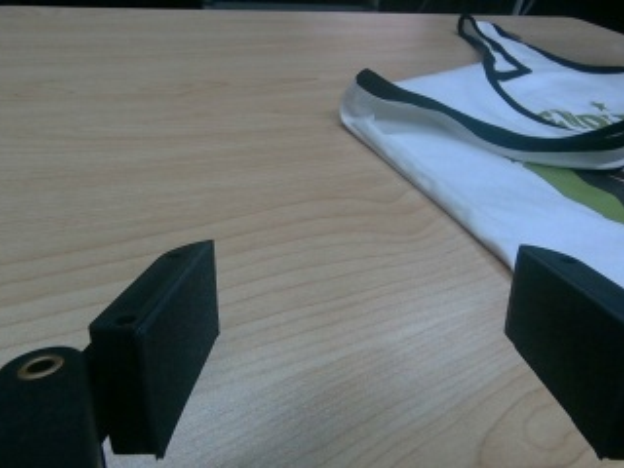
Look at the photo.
Measure the straight-line distance from the point at [180, 223] to the point at [431, 385]. Answer in metres.
Answer: 0.122 m
whether the point at [180, 223] is farther from the viewer than the point at [236, 322]
(Y/N)
Answer: Y
Which is nearer to the camera, would you say: the point at [431, 443] or the point at [478, 256]?
Answer: The point at [431, 443]
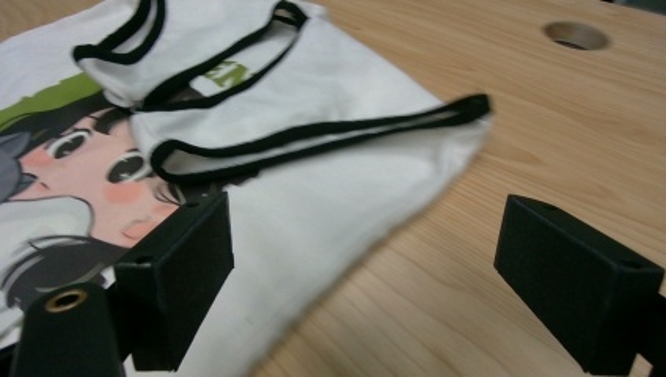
Measure the straight-line distance from the point at [401, 21] to the point at [603, 95]. Answer in metres.
Answer: 0.160 m
whether the point at [333, 258] is farther from the viewer than the point at [401, 21]
(Y/N)
Answer: N
Which is nearer to the camera, would you say: the point at [413, 237] or the point at [98, 128]?
Answer: The point at [413, 237]
